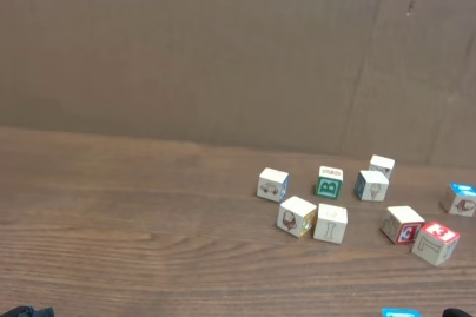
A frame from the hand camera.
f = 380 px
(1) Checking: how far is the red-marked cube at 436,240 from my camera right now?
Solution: 390 millimetres
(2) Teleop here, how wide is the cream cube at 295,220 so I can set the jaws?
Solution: 41 millimetres
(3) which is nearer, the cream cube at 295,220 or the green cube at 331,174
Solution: The cream cube
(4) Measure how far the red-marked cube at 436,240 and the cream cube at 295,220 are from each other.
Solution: 145 millimetres
